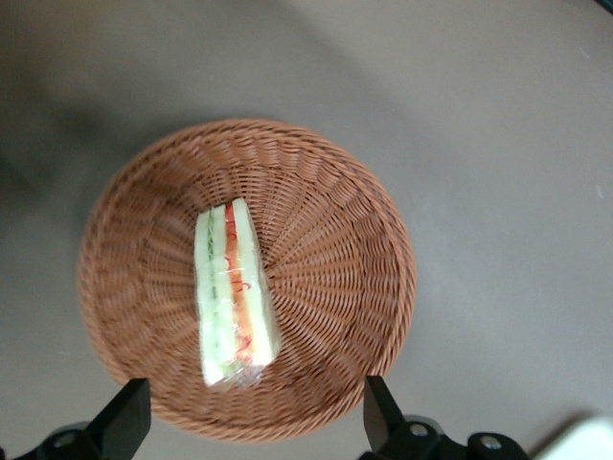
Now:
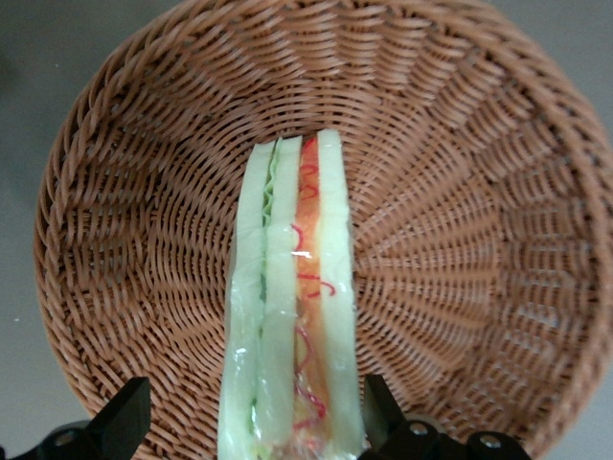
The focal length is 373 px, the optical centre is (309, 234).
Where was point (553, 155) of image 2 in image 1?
[359, 191]
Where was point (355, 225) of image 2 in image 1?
[267, 248]
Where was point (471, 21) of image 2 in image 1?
[297, 135]
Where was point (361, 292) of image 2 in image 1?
[279, 287]
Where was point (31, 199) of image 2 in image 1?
[60, 271]
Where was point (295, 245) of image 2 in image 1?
[227, 267]
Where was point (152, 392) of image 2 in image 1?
[163, 375]
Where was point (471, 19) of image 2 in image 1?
[297, 134]
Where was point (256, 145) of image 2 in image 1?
[199, 214]
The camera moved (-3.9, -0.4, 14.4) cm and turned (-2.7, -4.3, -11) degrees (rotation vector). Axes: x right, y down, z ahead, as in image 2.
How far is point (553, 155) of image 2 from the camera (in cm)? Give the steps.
Match in image 1: (359, 191)
Lens distortion: small
With the camera's turn undone = (359, 191) rotated by (2.7, 4.3, 11) degrees = (397, 186)
Disparity in x = 397 - 553 = -156 px
Pixels from centre = 397 - 309 = 88 px
Depth = (focal length * move right - pixels from centre * move ahead) / disparity = (373 * (-3.9) - 88 * 14.4) / (-156) = (-1454.7 - 1267.2) / (-156) = -2721.9 / (-156) = 17.4 cm
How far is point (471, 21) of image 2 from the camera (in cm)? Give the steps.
Match in image 1: (297, 135)
Lens distortion: small
With the camera's turn undone = (297, 135) rotated by (2.7, 4.3, 11) degrees = (346, 118)
Disparity in x = 346 - 471 = -125 px
Pixels from centre = 346 - 309 = 37 px
Depth = (focal length * move right - pixels from centre * move ahead) / disparity = (373 * (-3.9) - 37 * 14.4) / (-125) = (-1454.7 - 532.8) / (-125) = -1987.5 / (-125) = 15.9 cm
